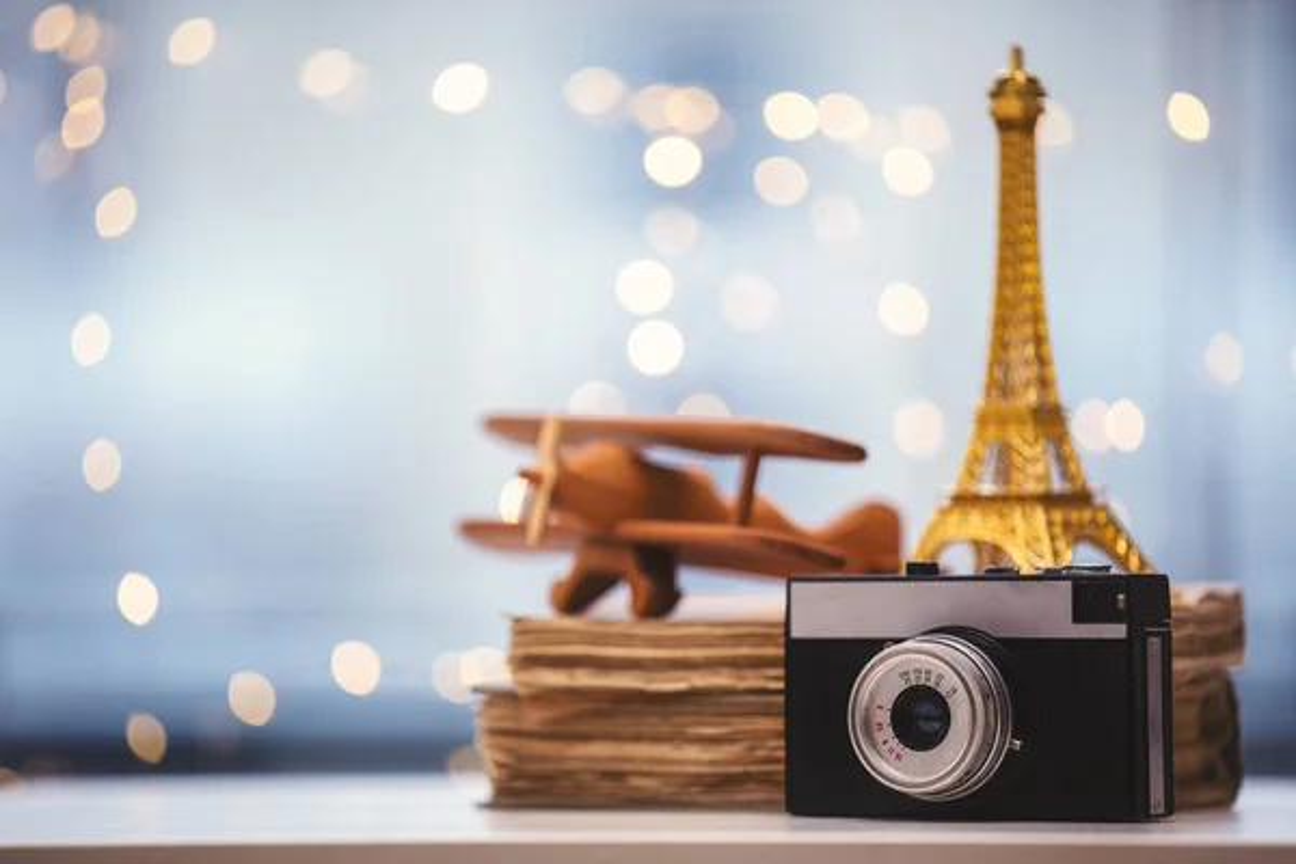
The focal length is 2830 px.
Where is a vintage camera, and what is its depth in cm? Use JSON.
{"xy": [979, 696], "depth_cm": 74.9}
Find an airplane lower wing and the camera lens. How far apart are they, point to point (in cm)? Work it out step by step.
Airplane lower wing: pixel (681, 541), depth ≈ 84.7 cm
Camera lens: pixel (932, 716), depth ≈ 76.1 cm
Offset in the image plane ≈ 7.9 cm
Depth offset = 84.7 - 76.1 = 8.6 cm
Straight-line distance = sqrt(offset in the image plane^2 + depth offset^2) = sqrt(7.9^2 + 8.6^2) = 11.7 cm
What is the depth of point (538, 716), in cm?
82.1
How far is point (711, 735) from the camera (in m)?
0.814
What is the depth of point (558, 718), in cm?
82.0
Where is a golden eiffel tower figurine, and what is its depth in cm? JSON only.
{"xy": [1022, 396], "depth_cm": 90.0}
